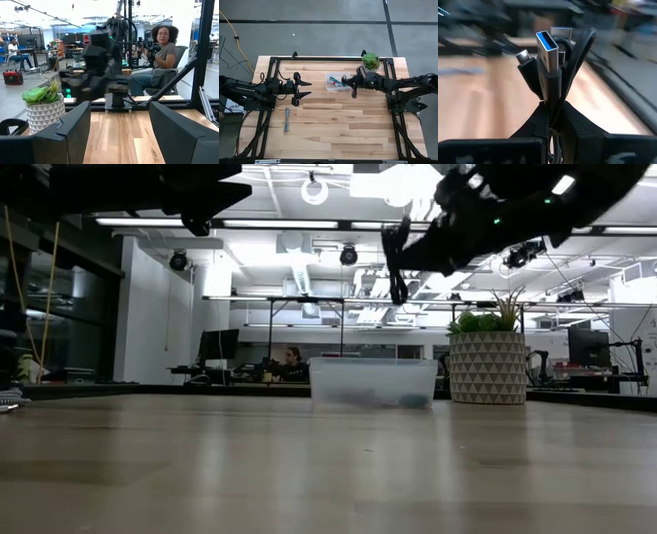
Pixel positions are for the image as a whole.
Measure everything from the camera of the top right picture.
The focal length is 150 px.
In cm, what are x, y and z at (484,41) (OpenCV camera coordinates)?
(-24.7, -16.1, 56.2)

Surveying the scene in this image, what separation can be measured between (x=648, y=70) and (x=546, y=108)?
2.943 meters

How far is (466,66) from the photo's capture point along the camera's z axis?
1.557ft

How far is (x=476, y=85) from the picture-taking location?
1.332 feet

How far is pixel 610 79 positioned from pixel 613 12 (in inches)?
86.35

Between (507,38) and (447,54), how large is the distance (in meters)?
0.232

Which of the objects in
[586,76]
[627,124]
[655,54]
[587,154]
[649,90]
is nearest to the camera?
[587,154]

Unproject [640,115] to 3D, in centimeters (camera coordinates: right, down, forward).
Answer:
(23.5, 8.6, 38.6)

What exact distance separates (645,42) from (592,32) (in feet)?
14.317

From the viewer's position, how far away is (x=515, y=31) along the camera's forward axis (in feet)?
3.045

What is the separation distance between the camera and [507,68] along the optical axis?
0.496m

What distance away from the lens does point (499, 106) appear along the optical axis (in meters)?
0.358

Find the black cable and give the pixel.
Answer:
[559, 78]

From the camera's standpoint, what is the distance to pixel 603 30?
3541 mm

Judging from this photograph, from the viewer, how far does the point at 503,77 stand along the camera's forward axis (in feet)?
1.489

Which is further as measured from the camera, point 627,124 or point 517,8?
point 517,8

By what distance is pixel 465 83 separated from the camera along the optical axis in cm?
40.7

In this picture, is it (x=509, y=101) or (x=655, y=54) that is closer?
(x=509, y=101)
